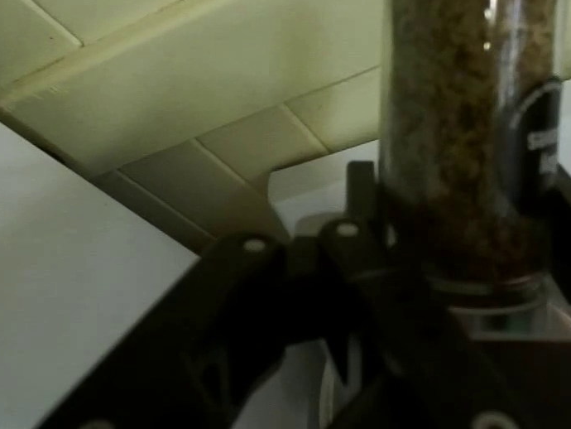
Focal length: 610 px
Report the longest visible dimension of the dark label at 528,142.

~2.7cm.

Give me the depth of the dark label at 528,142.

~13.4cm.

